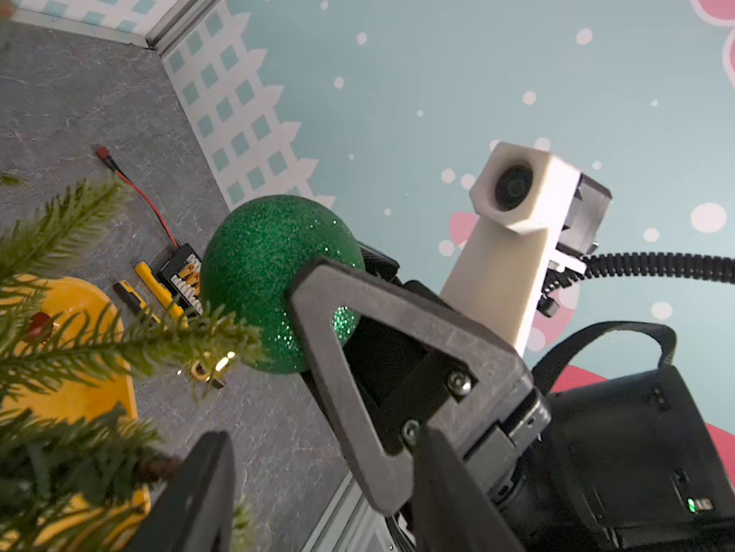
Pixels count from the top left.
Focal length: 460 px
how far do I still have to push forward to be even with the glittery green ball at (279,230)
Approx. 0.071 meters.
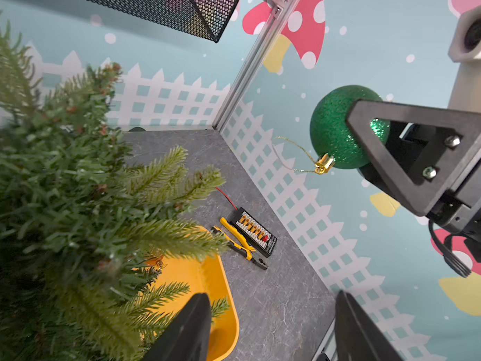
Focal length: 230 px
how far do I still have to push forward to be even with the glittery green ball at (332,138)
Approx. 0.101 meters.
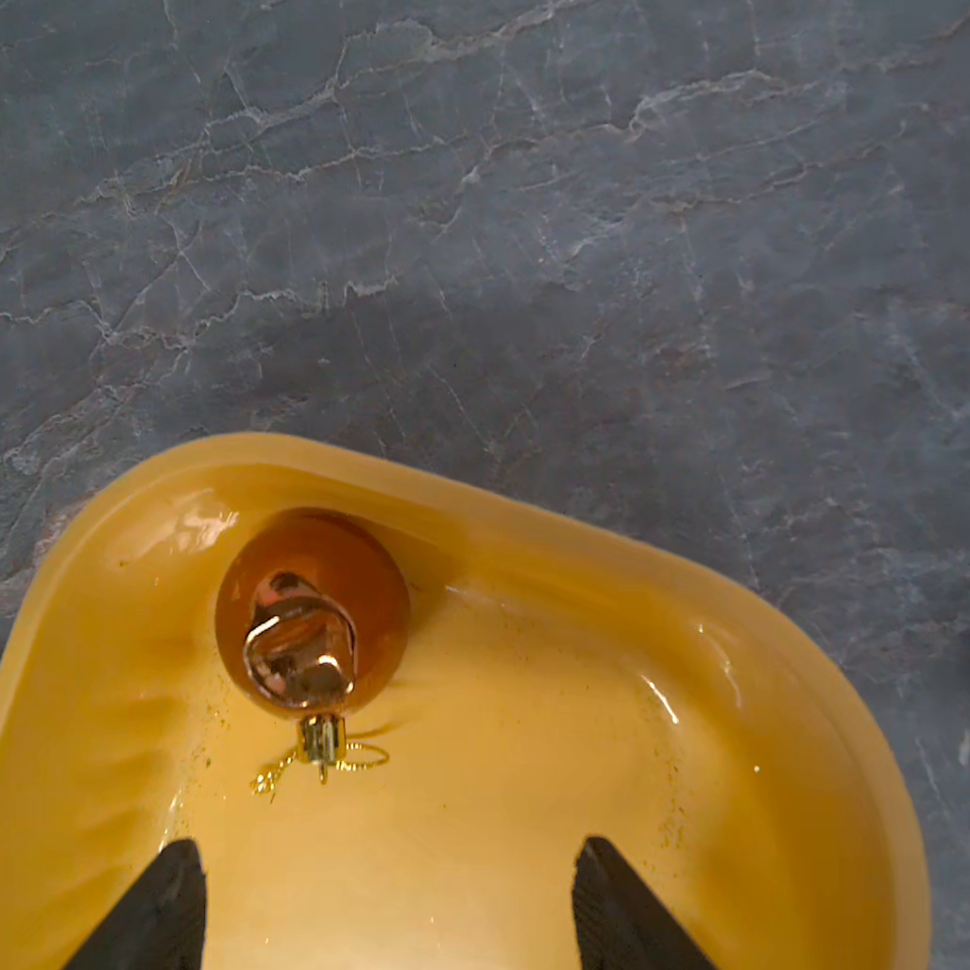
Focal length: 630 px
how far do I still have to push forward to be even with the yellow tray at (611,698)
Approx. 0.064 meters.
